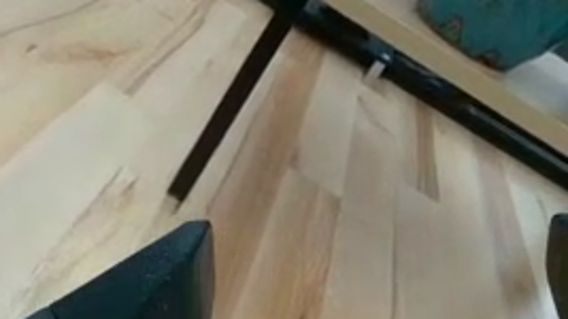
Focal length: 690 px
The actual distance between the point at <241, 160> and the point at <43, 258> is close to 6.9in.
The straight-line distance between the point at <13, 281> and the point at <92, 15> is 10.7in.
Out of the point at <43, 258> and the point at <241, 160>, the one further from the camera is the point at <241, 160>.
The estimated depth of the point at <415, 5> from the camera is 14.4in.
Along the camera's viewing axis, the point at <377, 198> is 20.4in out.
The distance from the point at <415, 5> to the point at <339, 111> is 9.8in.
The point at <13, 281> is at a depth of 11.3in.
